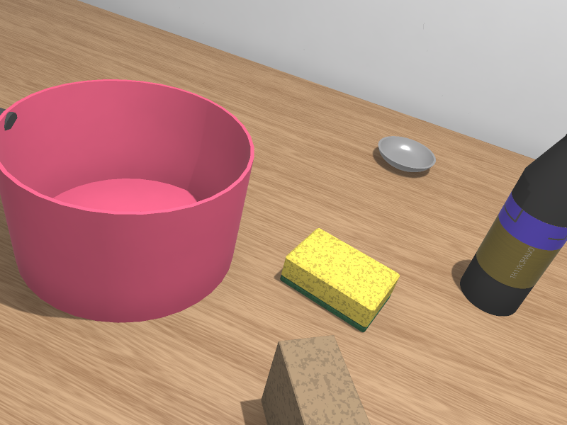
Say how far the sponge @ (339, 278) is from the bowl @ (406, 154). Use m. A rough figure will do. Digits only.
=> 0.32
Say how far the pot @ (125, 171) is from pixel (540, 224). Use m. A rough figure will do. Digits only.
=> 0.40
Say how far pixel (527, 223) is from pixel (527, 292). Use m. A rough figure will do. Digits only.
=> 0.08
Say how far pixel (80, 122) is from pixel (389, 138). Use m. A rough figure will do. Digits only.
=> 0.41
